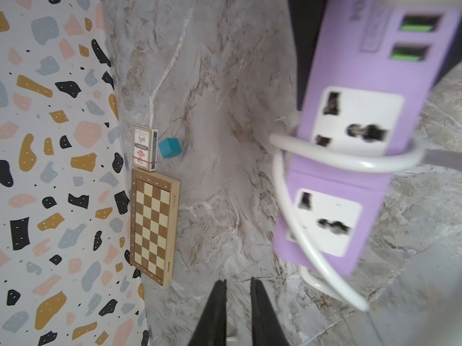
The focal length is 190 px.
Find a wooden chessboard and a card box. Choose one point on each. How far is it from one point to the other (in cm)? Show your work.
Wooden chessboard: at (153, 225), depth ≈ 43.4 cm
Card box: at (145, 147), depth ≈ 42.8 cm
Difference in the image plane ≈ 16.3 cm
Depth difference = 43.4 - 42.8 = 0.6 cm
Total distance = √(difference in the image plane² + depth difference²) = √(16.3² + 0.6²) = 16.3 cm
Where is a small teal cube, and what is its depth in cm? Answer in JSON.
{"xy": [170, 147], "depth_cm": 38.5}
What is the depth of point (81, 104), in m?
0.443
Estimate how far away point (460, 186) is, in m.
0.230
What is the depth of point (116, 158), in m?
0.513
